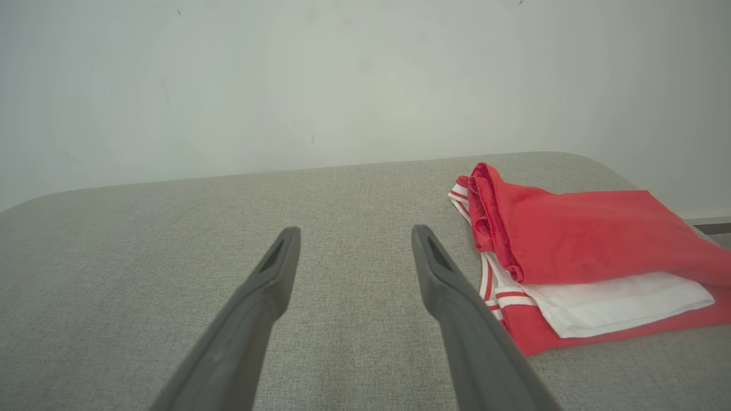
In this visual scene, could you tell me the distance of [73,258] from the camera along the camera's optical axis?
298mm

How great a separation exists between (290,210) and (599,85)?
60.8cm

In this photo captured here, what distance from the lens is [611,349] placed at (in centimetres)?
18.7

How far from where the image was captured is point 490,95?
1.722 ft

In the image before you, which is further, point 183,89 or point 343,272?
point 183,89

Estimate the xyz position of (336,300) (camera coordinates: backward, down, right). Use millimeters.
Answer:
(-230, 61, -24)

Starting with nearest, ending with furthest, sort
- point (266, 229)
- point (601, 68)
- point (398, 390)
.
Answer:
point (398, 390), point (266, 229), point (601, 68)

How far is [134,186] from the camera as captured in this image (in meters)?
0.45

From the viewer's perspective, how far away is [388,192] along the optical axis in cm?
35.6

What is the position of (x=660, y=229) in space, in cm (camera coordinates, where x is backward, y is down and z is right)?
(-21.9, 0.2, 24.2)

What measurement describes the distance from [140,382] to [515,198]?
34.5cm

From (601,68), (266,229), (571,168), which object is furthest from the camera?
(601,68)

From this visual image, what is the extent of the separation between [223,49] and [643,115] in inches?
32.09

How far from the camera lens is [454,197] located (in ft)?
1.04

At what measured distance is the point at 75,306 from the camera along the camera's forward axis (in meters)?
0.24

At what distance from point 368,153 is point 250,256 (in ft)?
1.28

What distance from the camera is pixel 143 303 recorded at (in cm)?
24.2

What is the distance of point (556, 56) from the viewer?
1.584ft

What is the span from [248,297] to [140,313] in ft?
0.76

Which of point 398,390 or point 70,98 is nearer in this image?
point 398,390

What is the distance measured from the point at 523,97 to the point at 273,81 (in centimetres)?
47.4

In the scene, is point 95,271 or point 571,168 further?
point 571,168

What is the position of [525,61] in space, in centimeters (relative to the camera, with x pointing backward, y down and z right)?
(-49.0, -29.6, 28.6)
